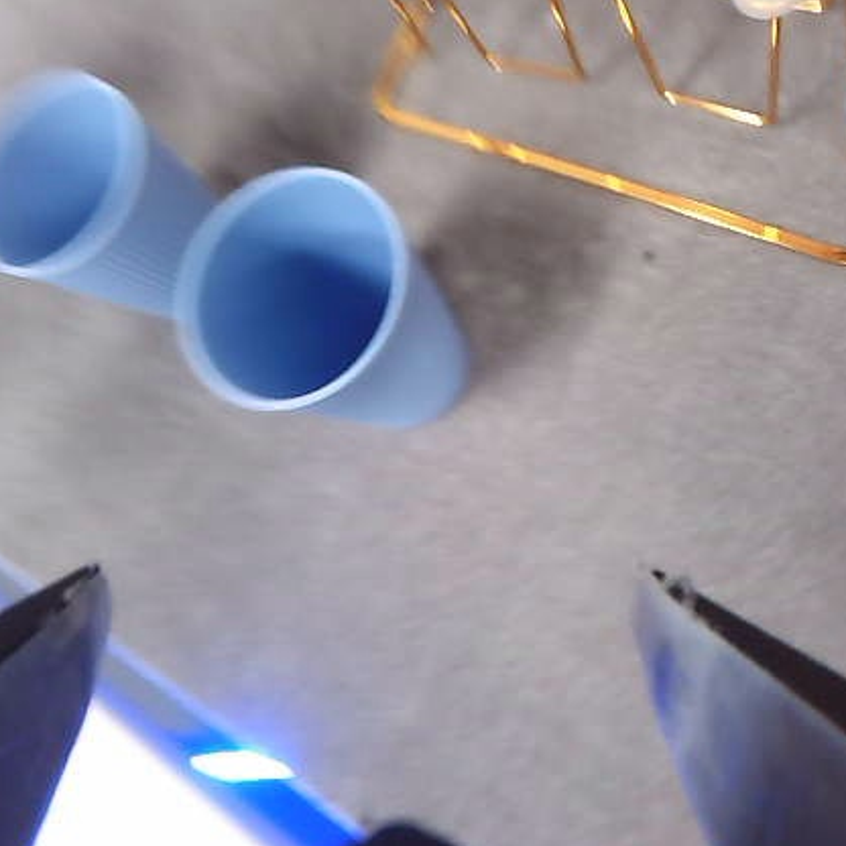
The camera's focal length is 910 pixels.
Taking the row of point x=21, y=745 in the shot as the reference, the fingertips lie above it.
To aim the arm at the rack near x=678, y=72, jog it 11.9 centimetres right and 6.7 centimetres up.
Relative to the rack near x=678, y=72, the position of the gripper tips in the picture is lower.
